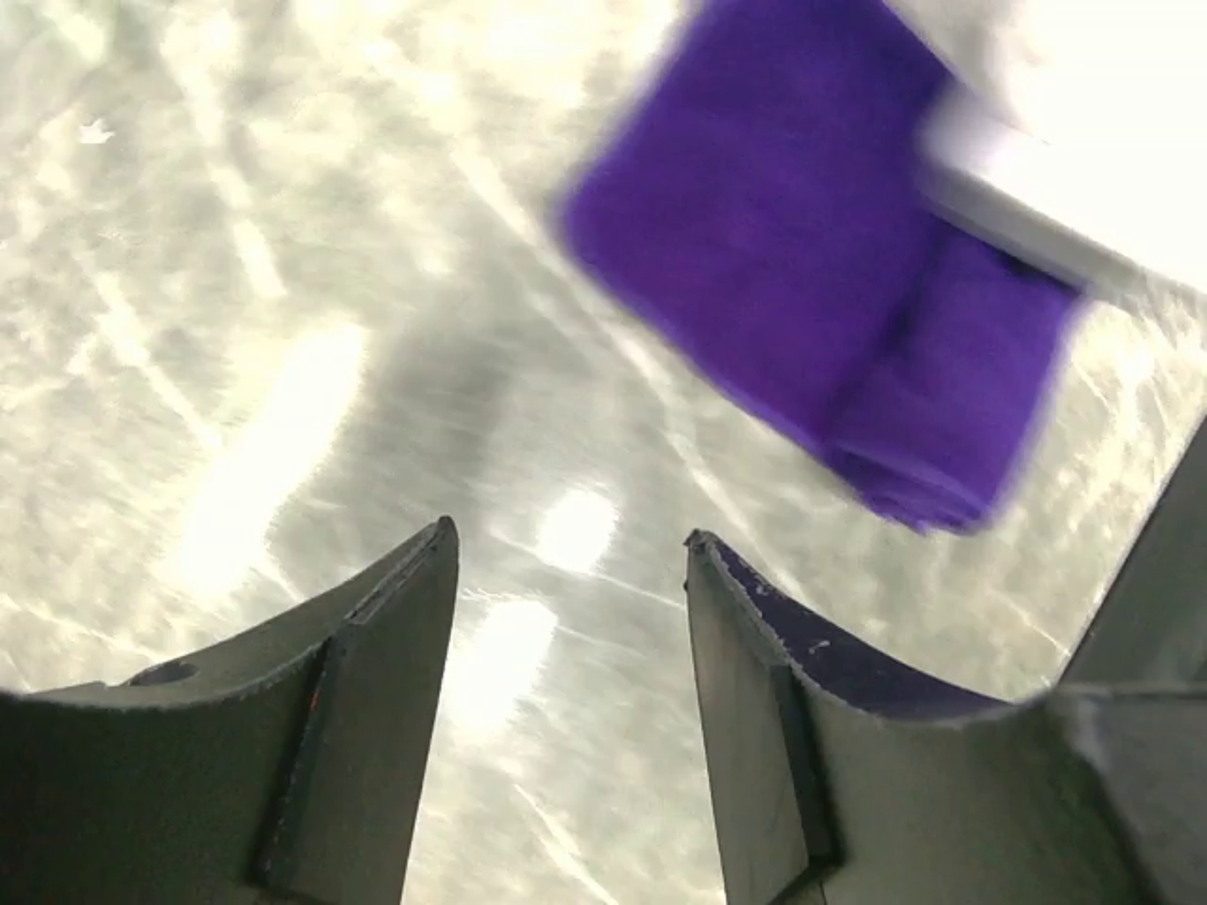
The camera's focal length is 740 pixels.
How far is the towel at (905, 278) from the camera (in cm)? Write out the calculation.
Actual size ≈ 17.6 cm
Endpoints: (657, 85), (1046, 387)
Size in pixels = sqrt((1046 - 657)^2 + (387 - 85)^2) = 492 px
Distance from the camera = focal length * actual size / size in pixels = 740 * 17.6 / 492 = 26.5 cm
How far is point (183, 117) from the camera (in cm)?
22.5
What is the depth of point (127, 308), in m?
0.23
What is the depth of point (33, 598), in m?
0.23
